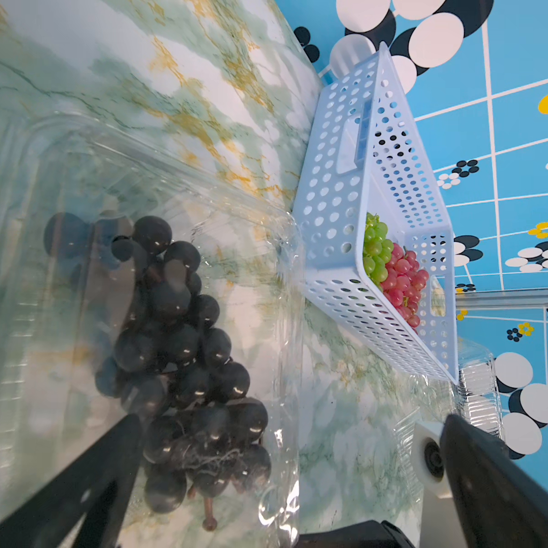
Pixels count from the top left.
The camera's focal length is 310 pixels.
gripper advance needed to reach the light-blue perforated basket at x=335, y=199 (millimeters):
186
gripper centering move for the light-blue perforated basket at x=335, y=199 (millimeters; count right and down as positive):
[43, -13]
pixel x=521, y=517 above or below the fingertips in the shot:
below
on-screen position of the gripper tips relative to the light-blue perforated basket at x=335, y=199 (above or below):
below
